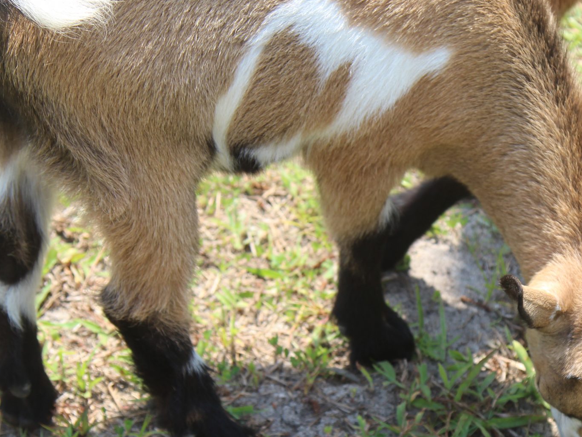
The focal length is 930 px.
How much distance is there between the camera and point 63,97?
3.05m

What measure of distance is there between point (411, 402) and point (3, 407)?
1629 mm

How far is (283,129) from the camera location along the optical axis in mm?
3310

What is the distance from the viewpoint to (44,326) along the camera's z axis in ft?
13.6

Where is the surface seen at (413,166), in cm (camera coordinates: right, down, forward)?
(48, -21, 362)

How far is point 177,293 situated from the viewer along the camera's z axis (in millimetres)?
3366

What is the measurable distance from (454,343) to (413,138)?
1122 mm

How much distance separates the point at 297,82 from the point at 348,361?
1369 millimetres

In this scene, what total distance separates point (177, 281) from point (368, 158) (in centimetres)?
82

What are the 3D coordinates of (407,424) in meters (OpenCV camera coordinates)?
(0.47, 0.83, 3.72)

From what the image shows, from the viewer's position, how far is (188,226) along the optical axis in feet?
10.8

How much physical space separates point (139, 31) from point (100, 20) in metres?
0.13

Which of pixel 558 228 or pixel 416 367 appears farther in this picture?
pixel 416 367

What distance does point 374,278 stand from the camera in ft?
12.4

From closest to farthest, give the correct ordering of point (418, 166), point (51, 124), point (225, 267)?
point (51, 124), point (418, 166), point (225, 267)

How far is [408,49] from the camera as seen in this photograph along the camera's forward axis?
3.22 m

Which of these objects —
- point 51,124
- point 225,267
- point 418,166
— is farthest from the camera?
point 225,267

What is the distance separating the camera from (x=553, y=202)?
10.7ft

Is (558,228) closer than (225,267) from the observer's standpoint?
Yes

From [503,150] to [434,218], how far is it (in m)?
0.84

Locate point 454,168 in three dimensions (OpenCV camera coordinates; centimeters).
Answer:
(63, -19, 357)

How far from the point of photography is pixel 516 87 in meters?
3.30

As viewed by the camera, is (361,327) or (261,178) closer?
(361,327)
